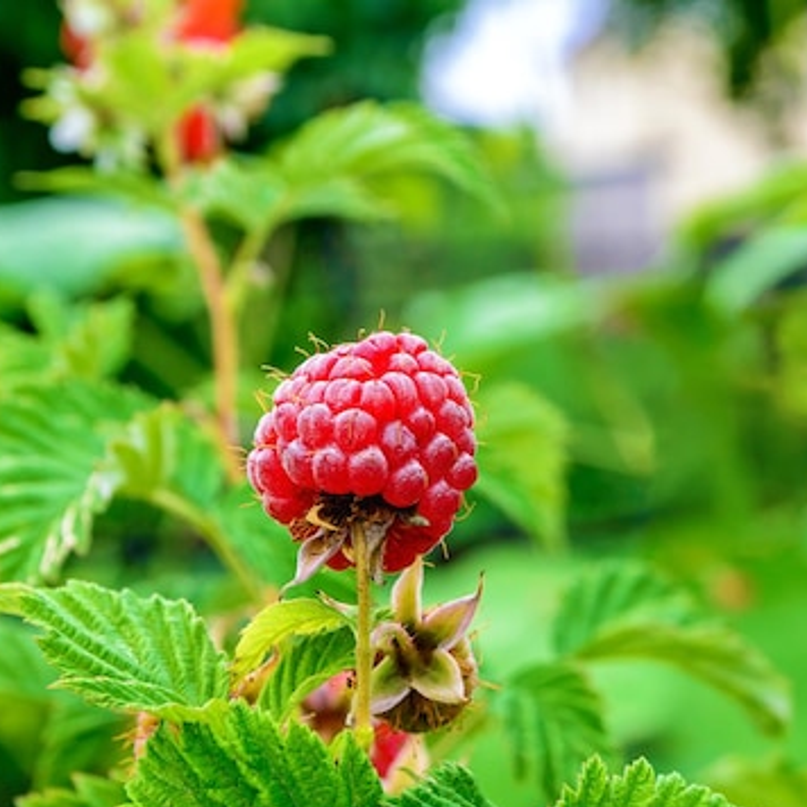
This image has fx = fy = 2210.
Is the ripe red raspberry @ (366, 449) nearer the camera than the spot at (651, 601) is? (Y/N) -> Y
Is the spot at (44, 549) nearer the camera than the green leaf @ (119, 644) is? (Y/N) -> N
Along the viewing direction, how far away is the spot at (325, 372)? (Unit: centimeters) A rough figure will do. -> Approx. 20 centimeters
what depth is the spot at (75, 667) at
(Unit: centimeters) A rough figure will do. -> Approx. 19 centimeters
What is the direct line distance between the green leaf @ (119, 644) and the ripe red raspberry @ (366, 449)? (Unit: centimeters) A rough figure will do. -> Approx. 3 centimeters
